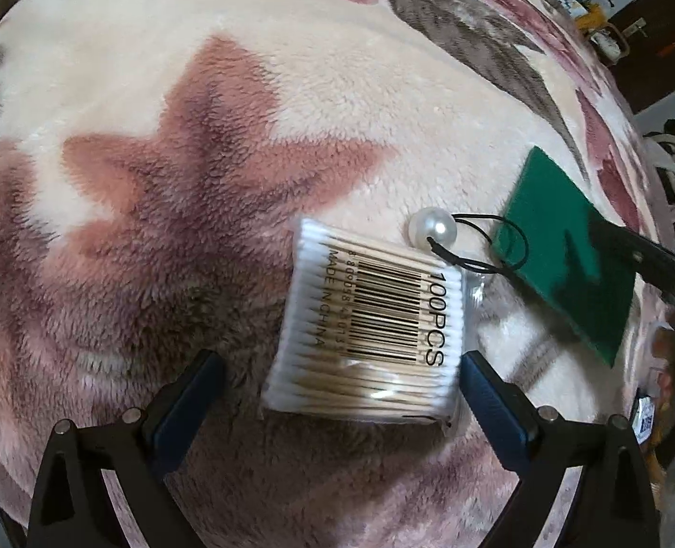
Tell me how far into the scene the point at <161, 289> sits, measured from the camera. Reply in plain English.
10.0 centimetres or so.
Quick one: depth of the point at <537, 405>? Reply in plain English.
Its depth is about 14.7 centimetres.
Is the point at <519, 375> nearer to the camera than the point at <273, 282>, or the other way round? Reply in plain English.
The point at <273, 282> is in front.
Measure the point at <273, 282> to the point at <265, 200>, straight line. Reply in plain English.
That's roughly 3.6 centimetres.
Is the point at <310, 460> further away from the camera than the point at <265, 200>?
no
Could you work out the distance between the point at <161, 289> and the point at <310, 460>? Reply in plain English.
I get 9.1 centimetres.
